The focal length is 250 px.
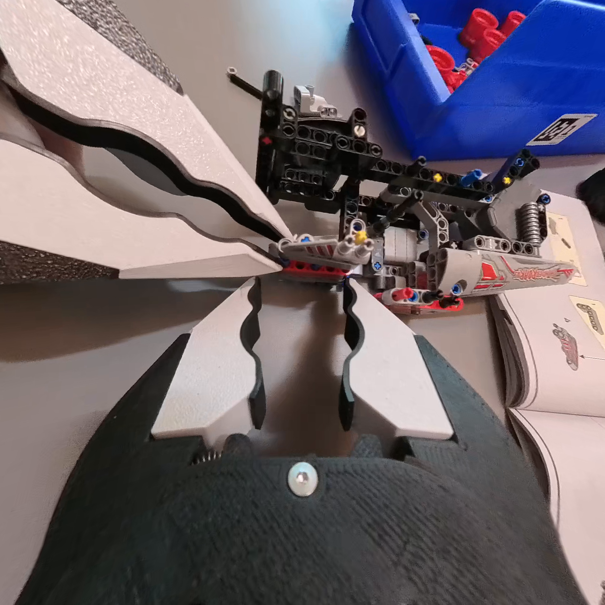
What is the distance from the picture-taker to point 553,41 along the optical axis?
0.14 m

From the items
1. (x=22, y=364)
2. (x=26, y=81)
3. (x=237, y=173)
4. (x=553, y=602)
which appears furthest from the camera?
(x=22, y=364)

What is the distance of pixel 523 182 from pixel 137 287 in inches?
9.14

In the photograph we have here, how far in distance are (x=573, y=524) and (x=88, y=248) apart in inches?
10.09

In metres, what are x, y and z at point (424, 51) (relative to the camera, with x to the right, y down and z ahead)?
(0.085, -0.174, 0.176)

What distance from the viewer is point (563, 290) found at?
0.657 ft

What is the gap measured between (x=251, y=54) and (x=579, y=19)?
8.46 inches

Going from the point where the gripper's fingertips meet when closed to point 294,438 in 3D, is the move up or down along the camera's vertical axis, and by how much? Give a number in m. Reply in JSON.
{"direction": "down", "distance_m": 0.087}

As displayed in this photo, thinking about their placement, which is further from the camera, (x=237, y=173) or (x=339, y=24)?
(x=339, y=24)

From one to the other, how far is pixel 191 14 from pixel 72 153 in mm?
222

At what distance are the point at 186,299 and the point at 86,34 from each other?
0.10 m

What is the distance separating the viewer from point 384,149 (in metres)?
0.21

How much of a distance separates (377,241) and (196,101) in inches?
6.79

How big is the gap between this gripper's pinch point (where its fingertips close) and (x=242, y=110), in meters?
0.15

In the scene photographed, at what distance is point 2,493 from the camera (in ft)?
0.35

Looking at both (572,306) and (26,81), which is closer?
(26,81)

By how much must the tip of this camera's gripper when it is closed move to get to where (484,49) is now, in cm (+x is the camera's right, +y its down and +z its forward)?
(18.8, -24.6, 10.9)

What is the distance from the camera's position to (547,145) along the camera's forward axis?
236 mm

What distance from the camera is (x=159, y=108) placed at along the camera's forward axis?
0.08 meters

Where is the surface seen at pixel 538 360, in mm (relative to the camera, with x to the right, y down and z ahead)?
(146, 36, 157)

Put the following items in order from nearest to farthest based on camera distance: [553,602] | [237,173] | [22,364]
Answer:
[553,602] < [237,173] < [22,364]

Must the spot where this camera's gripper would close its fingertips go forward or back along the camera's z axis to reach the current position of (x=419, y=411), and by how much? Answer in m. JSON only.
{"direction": "back", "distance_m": 0.086}

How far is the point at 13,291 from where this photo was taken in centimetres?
12.9

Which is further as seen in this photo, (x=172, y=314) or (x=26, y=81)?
(x=172, y=314)

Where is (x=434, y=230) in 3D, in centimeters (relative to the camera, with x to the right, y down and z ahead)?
(7.4, -4.1, 14.2)

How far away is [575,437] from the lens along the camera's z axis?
152mm

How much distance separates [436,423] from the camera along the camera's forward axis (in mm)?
64
